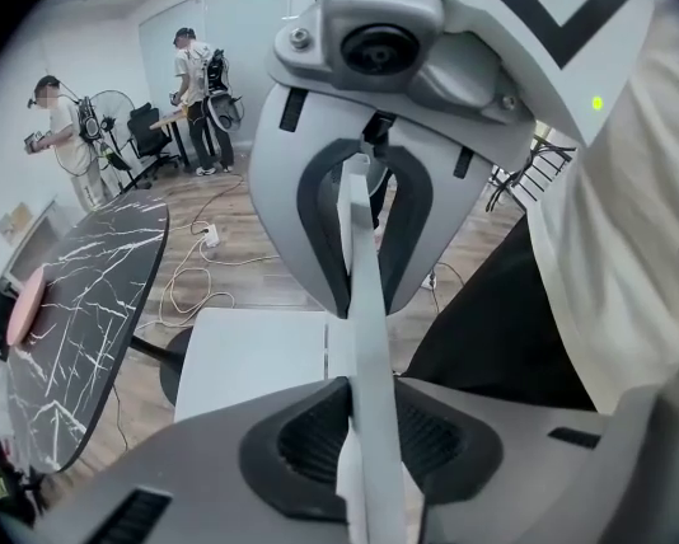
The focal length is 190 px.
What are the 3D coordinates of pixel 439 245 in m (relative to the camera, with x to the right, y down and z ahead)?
(0.060, -0.017, 0.107)

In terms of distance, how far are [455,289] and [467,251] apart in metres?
0.452

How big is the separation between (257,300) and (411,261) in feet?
3.491

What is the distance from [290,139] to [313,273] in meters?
0.094

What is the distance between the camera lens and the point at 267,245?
4.239 feet

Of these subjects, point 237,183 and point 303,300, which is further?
point 237,183

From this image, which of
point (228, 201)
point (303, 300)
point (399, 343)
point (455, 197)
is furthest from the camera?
point (228, 201)

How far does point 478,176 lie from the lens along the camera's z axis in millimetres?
103

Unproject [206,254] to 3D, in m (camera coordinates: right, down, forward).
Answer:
(-0.928, -0.130, 1.229)

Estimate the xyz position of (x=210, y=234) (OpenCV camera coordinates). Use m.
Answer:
(-0.968, -0.289, 1.322)

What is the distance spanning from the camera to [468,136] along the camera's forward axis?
0.105 m

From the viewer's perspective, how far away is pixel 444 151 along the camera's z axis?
4.21 inches

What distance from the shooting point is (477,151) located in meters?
0.104

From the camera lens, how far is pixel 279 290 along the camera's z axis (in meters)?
1.081

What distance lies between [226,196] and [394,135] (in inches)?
79.97

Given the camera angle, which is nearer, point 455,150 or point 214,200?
point 455,150

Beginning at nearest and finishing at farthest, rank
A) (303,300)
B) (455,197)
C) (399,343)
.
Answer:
(455,197) < (399,343) < (303,300)

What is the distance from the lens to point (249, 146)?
2534 mm

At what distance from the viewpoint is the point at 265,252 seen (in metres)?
1.255

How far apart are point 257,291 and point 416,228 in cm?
109.5

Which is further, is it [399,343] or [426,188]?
[399,343]

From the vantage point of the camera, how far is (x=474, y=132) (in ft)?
0.344

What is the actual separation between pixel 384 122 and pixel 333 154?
0.144ft
